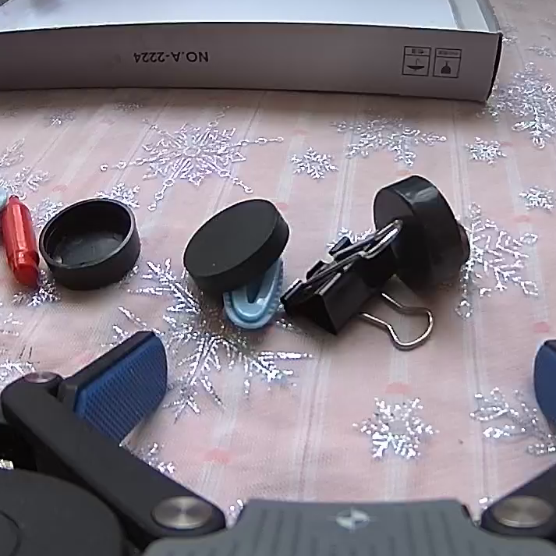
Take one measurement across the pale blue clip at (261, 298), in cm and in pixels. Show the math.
True size ≈ 1.9 cm
Endpoints: (228, 320), (283, 285)
Apparent size = √((283 − 228)² + (320 − 285)²) = 65 px
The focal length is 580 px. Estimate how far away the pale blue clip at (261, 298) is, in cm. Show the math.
Distance from the camera = focal length × true size / apparent size = 580 × 1.9 / 65 = 17.0 cm
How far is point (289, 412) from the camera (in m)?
0.14
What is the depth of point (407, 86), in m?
0.27
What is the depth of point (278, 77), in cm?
26.5
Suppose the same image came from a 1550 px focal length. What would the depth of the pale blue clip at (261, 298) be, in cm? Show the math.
Distance from the camera = focal length × true size / apparent size = 1550 × 1.9 / 65 = 45.3 cm
